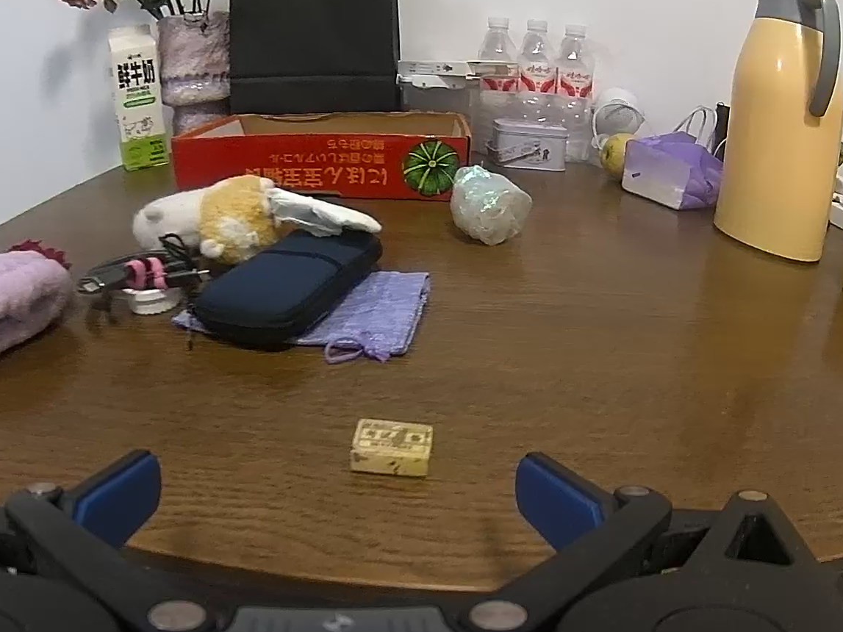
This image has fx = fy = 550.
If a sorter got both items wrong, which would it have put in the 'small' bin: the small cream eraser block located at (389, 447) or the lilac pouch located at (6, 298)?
The lilac pouch
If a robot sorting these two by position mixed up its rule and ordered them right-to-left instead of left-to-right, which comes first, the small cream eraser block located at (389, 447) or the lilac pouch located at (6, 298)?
The small cream eraser block
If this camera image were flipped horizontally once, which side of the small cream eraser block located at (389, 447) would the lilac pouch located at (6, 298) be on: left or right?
Right
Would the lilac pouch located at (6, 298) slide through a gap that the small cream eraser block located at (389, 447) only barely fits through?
No
